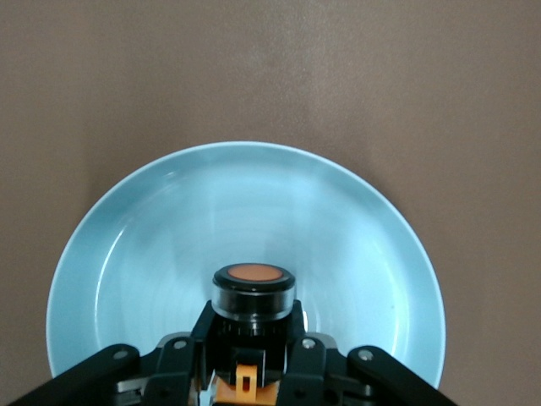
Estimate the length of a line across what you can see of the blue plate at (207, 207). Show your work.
Actual size ≈ 16.8 cm
Opposite edges: (62, 256), (431, 266)
Size in the image = √((431 - 62)² + (266 - 256)²) = 369 px
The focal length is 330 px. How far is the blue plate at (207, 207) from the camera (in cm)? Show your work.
Depth = focal length × actual size / size in the image = 330 × 16.8 / 369 = 15.0 cm
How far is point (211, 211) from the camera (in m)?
0.16
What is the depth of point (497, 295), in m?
0.17
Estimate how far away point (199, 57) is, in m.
0.16
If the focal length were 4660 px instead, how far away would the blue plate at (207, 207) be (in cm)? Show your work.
Depth = focal length × actual size / size in the image = 4660 × 16.8 / 369 = 212.2 cm
